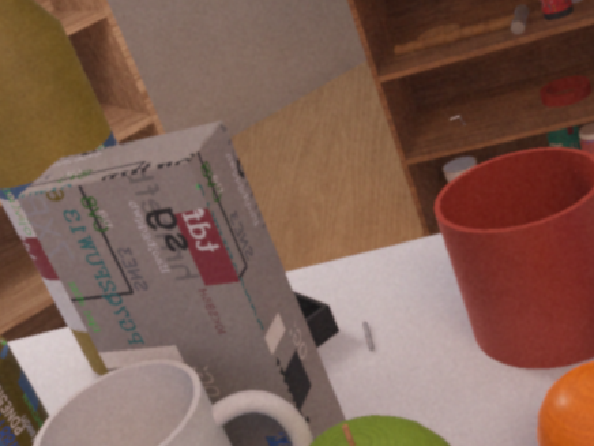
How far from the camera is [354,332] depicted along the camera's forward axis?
57.4cm

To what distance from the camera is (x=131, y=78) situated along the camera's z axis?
1.567 metres

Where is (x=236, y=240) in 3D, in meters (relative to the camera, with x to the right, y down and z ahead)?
(-0.027, 0.008, 0.396)

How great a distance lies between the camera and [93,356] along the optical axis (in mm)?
625

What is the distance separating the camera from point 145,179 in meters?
0.380

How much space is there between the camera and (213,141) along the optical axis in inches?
15.35

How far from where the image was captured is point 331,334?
57.7 cm

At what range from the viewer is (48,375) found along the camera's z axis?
0.661 meters

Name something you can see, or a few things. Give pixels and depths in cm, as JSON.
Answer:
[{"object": "mug", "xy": [546, 265], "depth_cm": 45.4}, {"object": "box", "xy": [184, 278], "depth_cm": 40.3}]

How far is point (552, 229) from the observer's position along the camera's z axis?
1.462ft

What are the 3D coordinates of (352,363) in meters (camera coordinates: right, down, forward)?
(0.033, 0.085, 0.546)
